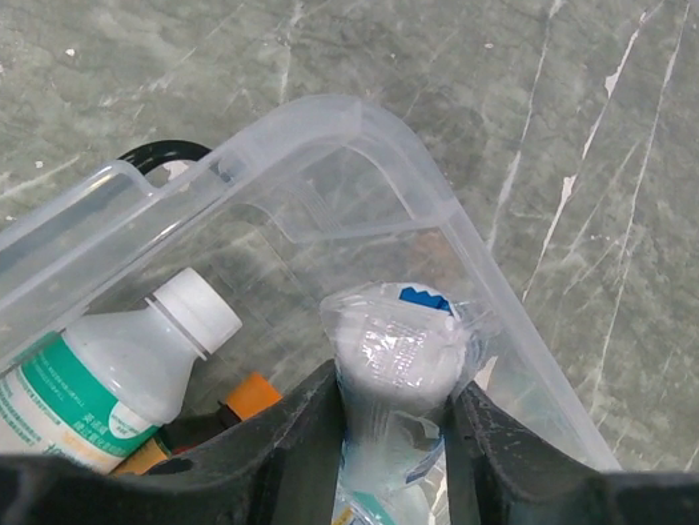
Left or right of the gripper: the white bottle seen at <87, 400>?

Left, that's it.

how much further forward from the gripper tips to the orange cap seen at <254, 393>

1.9 centimeters from the fingertips.

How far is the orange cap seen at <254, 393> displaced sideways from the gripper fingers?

Maybe 6.1 centimeters left.

